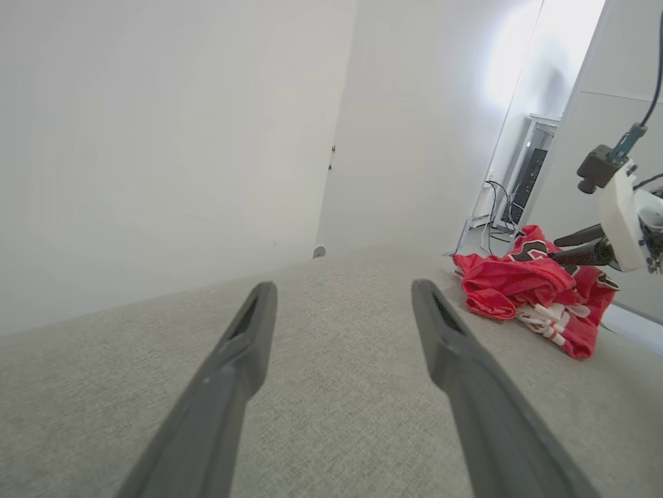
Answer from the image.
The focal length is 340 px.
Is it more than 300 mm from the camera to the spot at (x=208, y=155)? yes
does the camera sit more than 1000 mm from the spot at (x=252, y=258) no
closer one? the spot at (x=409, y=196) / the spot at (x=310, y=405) the spot at (x=310, y=405)
